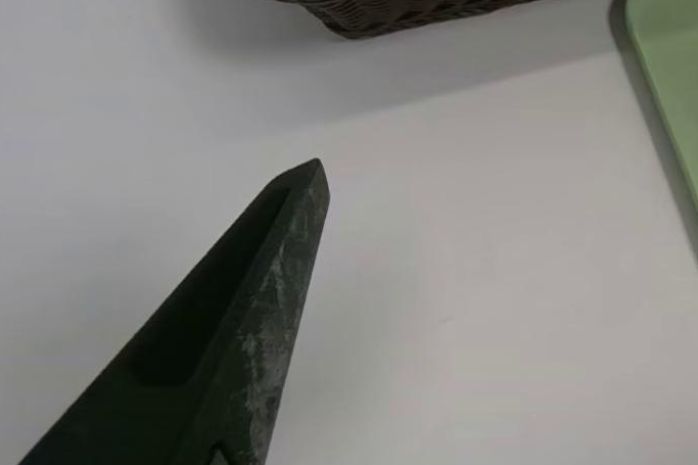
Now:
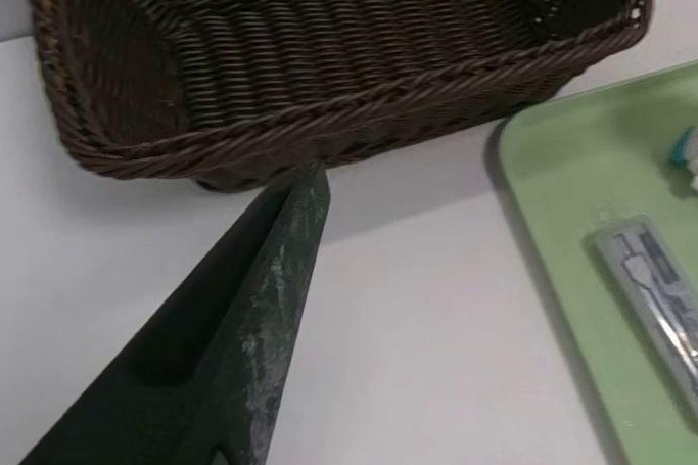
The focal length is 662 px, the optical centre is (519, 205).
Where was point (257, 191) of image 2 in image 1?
[380, 39]
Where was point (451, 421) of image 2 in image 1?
[566, 270]
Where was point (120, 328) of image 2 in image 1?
[252, 160]
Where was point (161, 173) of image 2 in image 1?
out of view
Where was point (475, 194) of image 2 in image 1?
[598, 53]
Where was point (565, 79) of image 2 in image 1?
out of view
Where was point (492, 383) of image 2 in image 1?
[608, 238]
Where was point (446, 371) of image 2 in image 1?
[562, 223]
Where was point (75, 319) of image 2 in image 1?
[211, 149]
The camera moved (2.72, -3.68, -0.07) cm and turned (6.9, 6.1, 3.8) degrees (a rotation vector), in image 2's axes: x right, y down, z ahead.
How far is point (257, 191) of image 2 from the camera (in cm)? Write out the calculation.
In image 1: (380, 39)
Lens distortion: small
Without the rotation = (380, 39) rotated by (-6.9, -6.1, -3.8) degrees = (300, 130)
Disparity in y = 130 - 191 = -61 px
Pixels from centre = 130 - 205 = -75 px
Depth = (focal length * move down - pixels from centre * move ahead) / disparity = (662 * (-3.68) - (-75) * (-0.07)) / (-61) = (-2436.16 - 5.25) / (-61) = -2441.41 / (-61) = 40.0 cm
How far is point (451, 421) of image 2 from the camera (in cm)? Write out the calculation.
In image 1: (566, 270)
Lens distortion: small
Without the rotation = (566, 270) rotated by (-6.9, -6.1, -3.8) degrees = (503, 351)
Disparity in y = 351 - 421 = -70 px
Pixels from centre = 351 - 205 = 146 px
Depth = (focal length * move down - pixels from centre * move ahead) / disparity = (662 * (-3.68) - 146 * (-0.07)) / (-70) = (-2436.16 - (-10.22)) / (-70) = -2425.94 / (-70) = 34.7 cm
